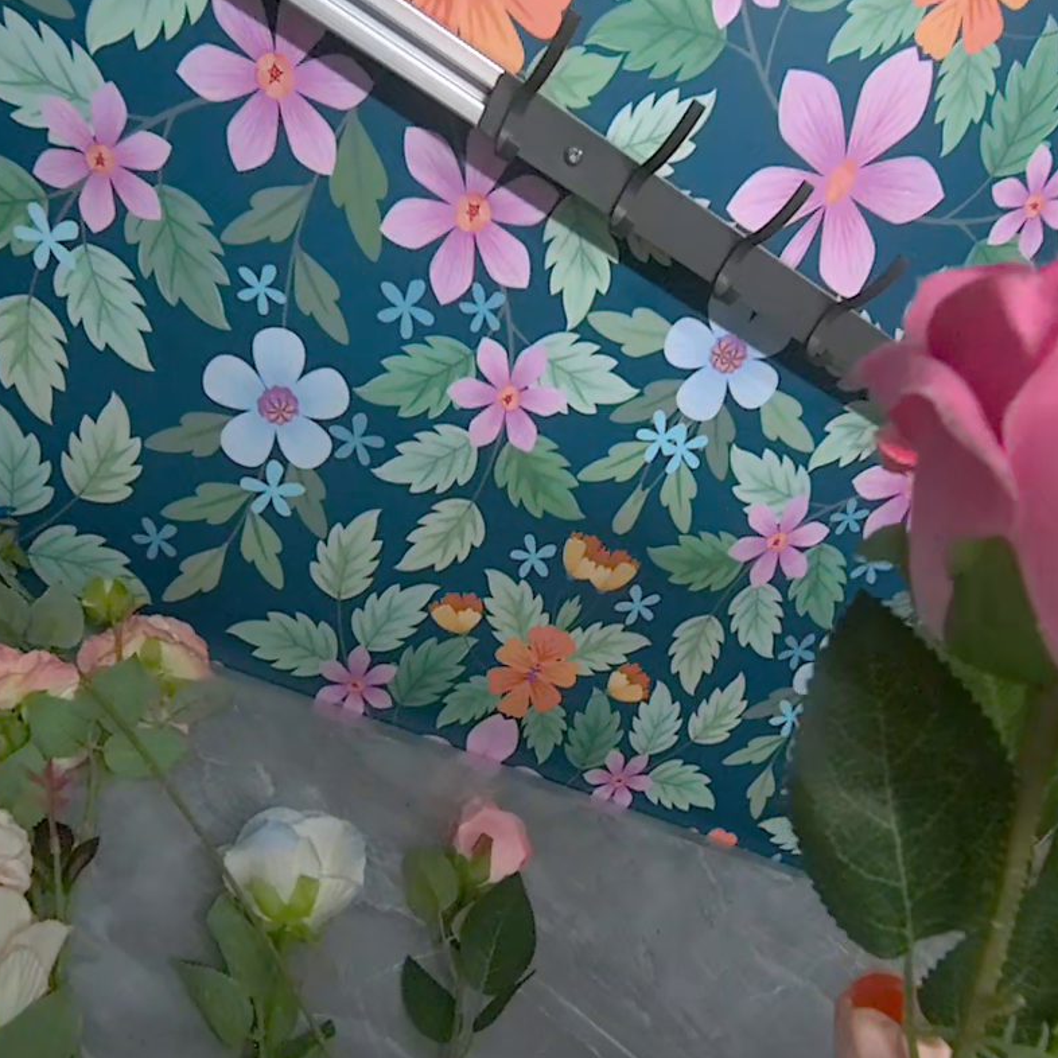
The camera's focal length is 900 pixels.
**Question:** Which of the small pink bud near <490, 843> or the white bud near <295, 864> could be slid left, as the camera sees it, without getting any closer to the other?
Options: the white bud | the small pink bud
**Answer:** the white bud

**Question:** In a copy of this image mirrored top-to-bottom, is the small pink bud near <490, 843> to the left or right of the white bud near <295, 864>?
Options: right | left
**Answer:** right

